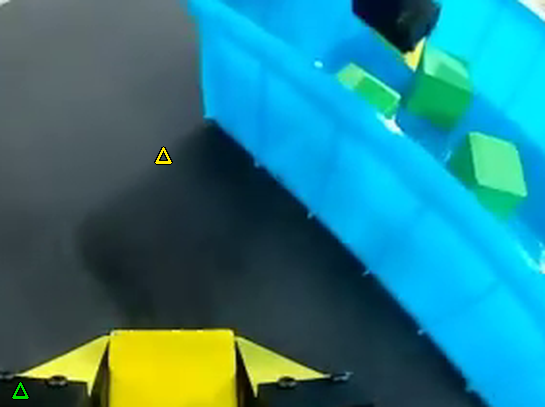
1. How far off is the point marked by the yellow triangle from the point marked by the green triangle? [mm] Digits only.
137
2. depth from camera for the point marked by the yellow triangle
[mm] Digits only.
189
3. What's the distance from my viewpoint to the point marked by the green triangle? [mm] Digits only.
68
